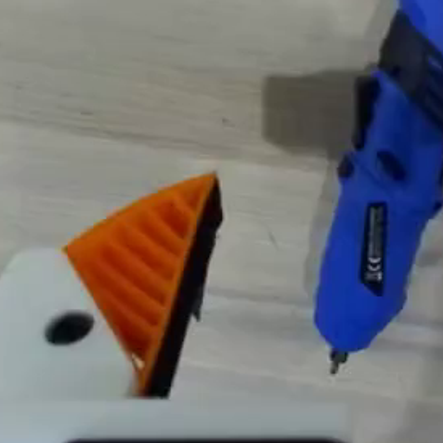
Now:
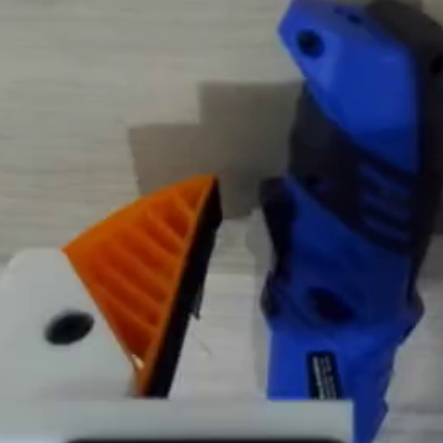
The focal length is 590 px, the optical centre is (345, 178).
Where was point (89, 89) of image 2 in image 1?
[249, 15]
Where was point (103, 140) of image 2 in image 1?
[248, 54]
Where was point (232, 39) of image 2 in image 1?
out of view
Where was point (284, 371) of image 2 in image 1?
[345, 233]
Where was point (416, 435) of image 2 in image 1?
[422, 352]
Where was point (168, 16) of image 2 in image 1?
out of view
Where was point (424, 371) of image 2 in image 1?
[437, 280]
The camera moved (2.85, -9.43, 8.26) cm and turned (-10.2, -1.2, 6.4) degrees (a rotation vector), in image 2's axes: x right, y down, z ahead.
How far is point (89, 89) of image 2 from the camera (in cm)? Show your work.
Match in image 1: (249, 15)
Lens distortion: small
With the camera's turn undone = (249, 15) rotated by (10.2, 1.2, -6.4) degrees = (231, -92)
Shift in y = -92 - 89 = -181 px
Pixels from centre = -92 - 178 = -270 px
Depth = (focal length × move down - pixels from centre × move ahead) / shift = (590 × (-9.43) - (-270) × 8.26) / (-181) = (-5563.7 - (-2230.2)) / (-181) = -3333.5 / (-181) = 18.4 cm
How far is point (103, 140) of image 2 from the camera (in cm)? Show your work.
Match in image 1: (248, 54)
Lens distortion: small
With the camera's turn undone = (248, 54) rotated by (10.2, 1.2, -6.4) degrees = (236, -48)
Shift in y = -48 - 140 = -188 px
Pixels from centre = -48 - 178 = -226 px
Depth = (focal length × move down - pixels from centre × move ahead) / shift = (590 × (-9.43) - (-226) × 8.26) / (-188) = (-5563.7 - (-1866.76)) / (-188) = -3696.94 / (-188) = 19.7 cm
